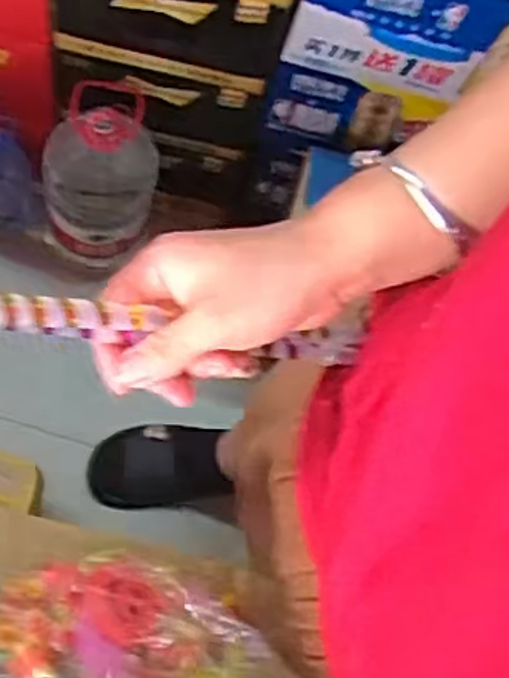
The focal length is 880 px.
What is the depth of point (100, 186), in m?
1.157
